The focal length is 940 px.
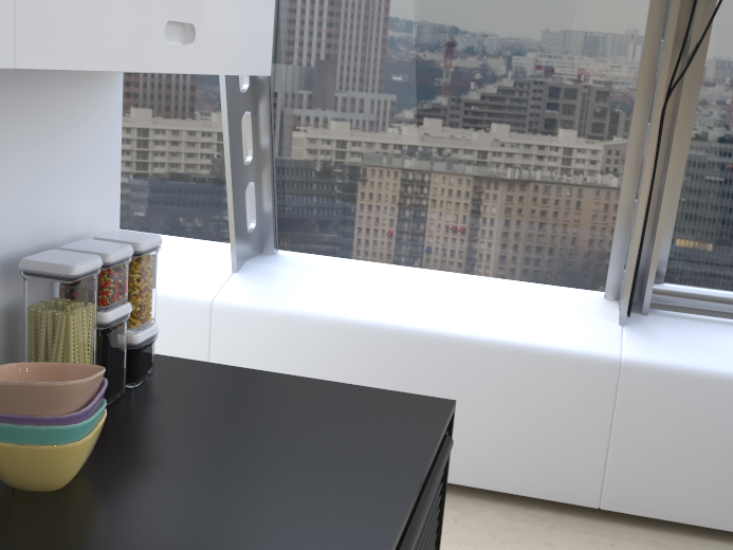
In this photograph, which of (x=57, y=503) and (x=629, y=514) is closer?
(x=57, y=503)

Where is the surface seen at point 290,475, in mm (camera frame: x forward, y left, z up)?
(1636, 132, -349)

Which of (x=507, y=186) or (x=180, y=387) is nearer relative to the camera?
(x=180, y=387)

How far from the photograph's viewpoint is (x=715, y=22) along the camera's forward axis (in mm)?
3189

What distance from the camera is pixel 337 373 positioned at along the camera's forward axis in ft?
11.6

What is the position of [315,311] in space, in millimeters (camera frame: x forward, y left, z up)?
(3545, 191, -138)

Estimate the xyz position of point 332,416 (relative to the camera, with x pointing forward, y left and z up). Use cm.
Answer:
(192, 7, -29)

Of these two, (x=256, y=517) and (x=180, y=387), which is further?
(x=180, y=387)

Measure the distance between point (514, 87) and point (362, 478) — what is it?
7.15 feet

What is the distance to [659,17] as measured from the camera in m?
3.20

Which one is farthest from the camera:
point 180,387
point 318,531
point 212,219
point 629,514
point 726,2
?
point 212,219

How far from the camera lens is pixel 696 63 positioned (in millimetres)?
3242

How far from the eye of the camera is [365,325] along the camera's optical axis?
3.48 metres

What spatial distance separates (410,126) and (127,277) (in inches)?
77.0

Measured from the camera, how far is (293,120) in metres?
3.75

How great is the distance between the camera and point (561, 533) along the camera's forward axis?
3.32 meters

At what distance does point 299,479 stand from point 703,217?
242cm

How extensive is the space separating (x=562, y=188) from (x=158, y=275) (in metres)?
1.63

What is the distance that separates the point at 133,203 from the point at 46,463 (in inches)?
110

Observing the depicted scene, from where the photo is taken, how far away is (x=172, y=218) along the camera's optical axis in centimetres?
412

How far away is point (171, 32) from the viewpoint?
1584mm

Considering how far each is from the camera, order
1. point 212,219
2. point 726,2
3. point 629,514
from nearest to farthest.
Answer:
1. point 726,2
2. point 629,514
3. point 212,219

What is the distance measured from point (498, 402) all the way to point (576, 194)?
865 millimetres
